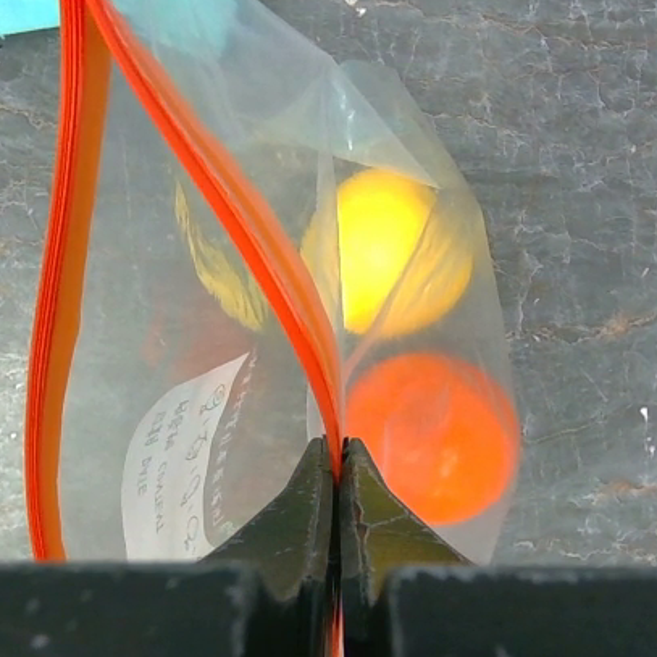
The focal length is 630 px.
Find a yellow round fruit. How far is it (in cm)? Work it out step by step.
Position in the image: (401, 276)
Edges: (402, 176), (408, 333)
Size in pixels = sqrt((408 - 402)^2 + (333 - 176)^2) = 157 px
Physical size ≈ 8.5 cm
Depth = focal length * physical size / size in pixels = 630 * 8.5 / 157 = 34.1 cm
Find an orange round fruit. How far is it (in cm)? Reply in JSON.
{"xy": [436, 425], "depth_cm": 35.3}
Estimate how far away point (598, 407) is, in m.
0.380
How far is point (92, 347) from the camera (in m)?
0.334
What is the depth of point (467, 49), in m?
0.347
